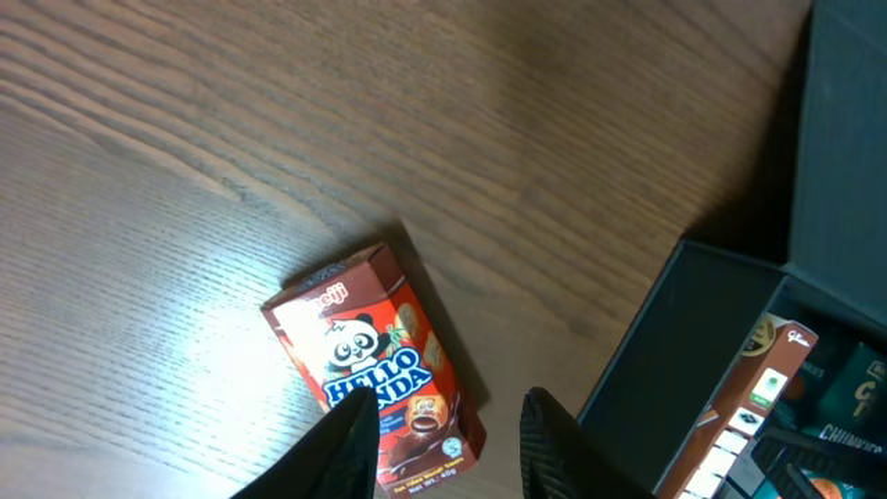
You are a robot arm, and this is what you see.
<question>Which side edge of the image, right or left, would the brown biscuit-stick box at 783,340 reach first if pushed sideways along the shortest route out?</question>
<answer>Right.</answer>
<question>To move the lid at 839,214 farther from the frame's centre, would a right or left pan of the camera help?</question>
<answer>Left.</answer>
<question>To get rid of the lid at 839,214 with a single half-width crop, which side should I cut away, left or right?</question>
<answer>Right.</answer>
